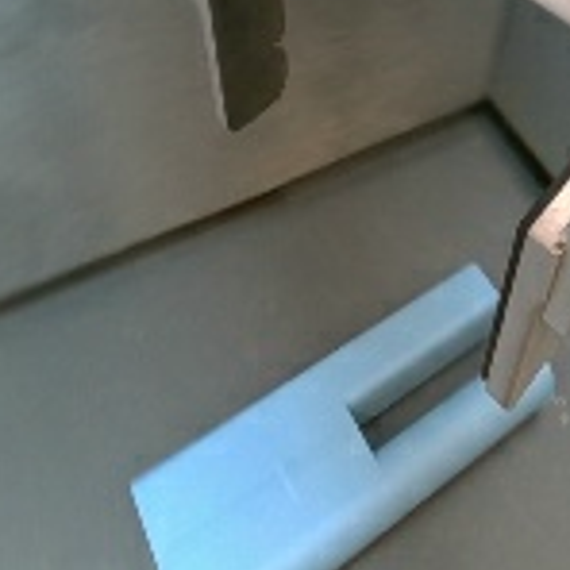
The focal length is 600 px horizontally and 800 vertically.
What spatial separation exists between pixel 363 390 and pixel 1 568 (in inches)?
5.30

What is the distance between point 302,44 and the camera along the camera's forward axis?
0.288 meters

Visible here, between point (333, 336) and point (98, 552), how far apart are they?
0.110 m

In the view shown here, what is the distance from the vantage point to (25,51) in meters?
0.257

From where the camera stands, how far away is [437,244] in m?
0.279

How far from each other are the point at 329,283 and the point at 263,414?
0.071m

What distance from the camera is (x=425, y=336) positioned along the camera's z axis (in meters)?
0.229

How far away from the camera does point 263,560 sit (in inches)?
7.42

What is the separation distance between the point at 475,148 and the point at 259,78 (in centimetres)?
18.3

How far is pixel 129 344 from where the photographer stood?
10.13 inches

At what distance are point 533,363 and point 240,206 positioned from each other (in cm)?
19.1

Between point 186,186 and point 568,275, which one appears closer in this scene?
point 568,275

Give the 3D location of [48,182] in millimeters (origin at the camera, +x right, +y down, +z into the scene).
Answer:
(-99, -32, 263)

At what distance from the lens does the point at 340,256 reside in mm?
278

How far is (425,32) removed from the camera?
0.305m

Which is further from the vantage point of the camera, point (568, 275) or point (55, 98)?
point (55, 98)

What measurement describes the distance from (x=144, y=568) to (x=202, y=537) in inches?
1.20

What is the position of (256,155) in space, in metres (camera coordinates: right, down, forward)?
(-0.013, -0.045, 0.287)

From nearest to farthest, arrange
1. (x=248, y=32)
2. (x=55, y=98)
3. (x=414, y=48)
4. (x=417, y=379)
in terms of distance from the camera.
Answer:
(x=248, y=32) → (x=417, y=379) → (x=55, y=98) → (x=414, y=48)

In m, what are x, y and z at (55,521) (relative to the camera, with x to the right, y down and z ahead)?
(-0.082, 0.064, 0.220)

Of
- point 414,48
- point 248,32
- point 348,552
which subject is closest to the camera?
point 248,32

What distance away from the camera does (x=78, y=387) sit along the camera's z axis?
24.8 centimetres

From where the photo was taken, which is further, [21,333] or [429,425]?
[21,333]
